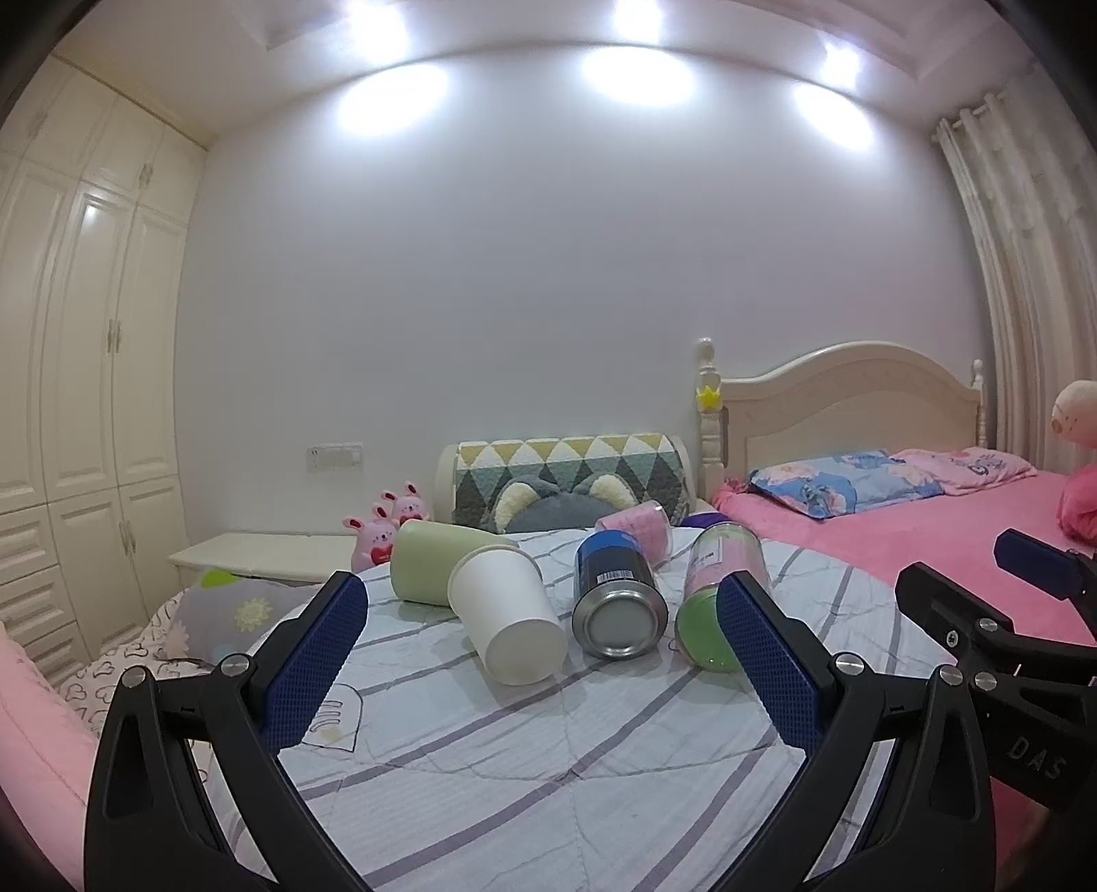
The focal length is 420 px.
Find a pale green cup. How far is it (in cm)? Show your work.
Location: (432, 570)
Endpoints: (444, 607), (457, 525)
Size in the image = √((457 − 444)² + (607 − 525)²) = 83 px
Real size ≈ 7.3 cm
Distance from the camera = focal length × real size ÷ size in the image = 420 × 7.3 ÷ 83 = 36.9 cm
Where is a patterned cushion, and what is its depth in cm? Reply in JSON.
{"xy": [570, 473], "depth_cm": 116.6}
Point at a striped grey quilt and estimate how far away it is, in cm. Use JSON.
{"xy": [522, 776], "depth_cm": 15.4}
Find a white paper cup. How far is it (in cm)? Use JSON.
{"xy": [506, 618], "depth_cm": 23.0}
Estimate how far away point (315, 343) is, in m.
1.329
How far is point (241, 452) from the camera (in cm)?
138.9
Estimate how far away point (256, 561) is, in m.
1.119
